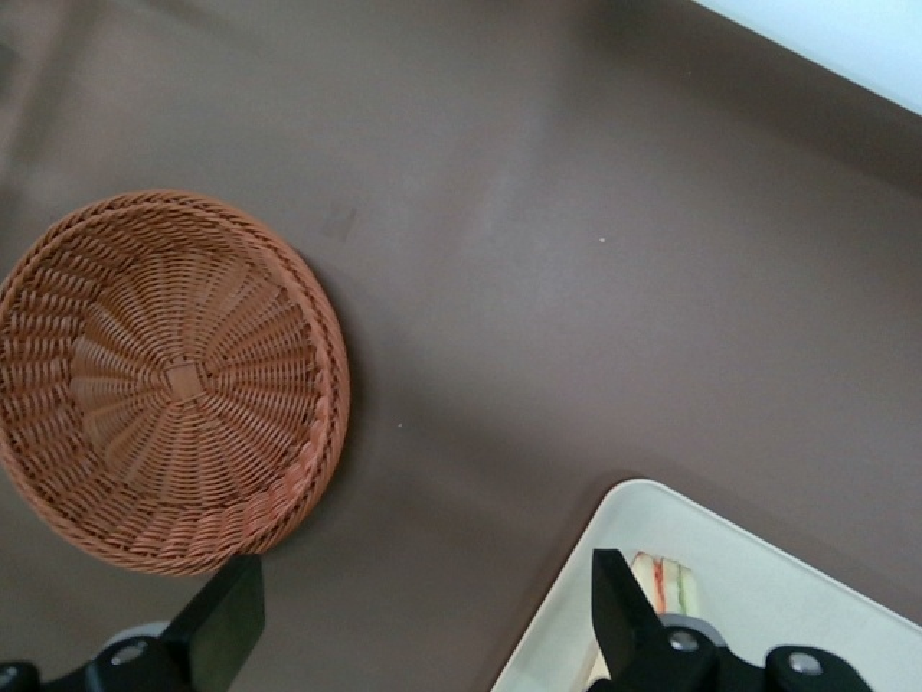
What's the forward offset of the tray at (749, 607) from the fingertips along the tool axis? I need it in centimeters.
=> About 25.5 centimeters along the axis.
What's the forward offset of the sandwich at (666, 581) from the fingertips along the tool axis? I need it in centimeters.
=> About 25.8 centimeters along the axis.
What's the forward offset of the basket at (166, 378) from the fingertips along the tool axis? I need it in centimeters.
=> About 30.4 centimeters along the axis.
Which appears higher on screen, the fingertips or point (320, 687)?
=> In the shot, the fingertips appear higher than point (320, 687).
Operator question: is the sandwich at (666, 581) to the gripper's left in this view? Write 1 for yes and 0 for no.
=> 0
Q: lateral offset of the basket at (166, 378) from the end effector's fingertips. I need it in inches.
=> 9.3 inches left, more or less.
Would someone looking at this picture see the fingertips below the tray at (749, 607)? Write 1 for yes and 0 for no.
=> 0.
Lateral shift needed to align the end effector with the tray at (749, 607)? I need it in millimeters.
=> Estimate: 244 millimeters right.
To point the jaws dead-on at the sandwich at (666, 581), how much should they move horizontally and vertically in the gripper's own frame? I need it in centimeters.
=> The gripper should go 17.6 centimeters right and 17.6 centimeters down.
